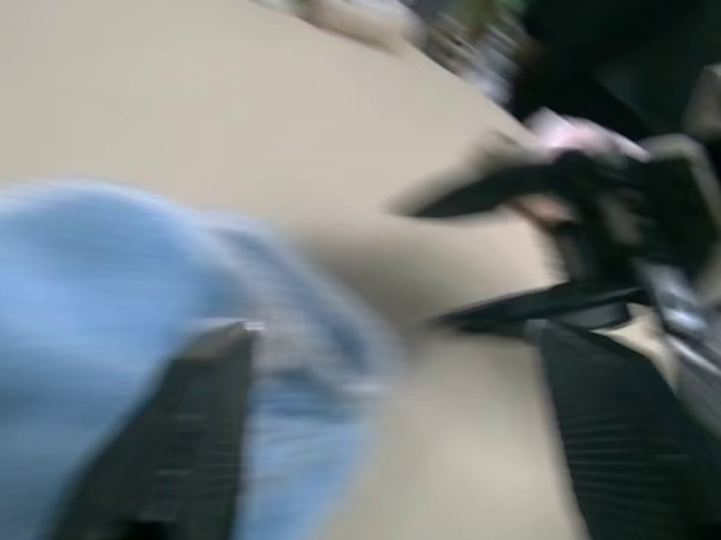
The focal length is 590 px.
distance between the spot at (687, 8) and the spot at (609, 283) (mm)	891
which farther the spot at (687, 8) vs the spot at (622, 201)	spot at (687, 8)
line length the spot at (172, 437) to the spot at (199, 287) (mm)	122
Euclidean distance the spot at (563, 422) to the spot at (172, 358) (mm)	63
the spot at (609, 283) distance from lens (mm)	221
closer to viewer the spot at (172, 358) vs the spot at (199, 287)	spot at (172, 358)
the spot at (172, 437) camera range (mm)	65
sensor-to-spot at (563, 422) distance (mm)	96
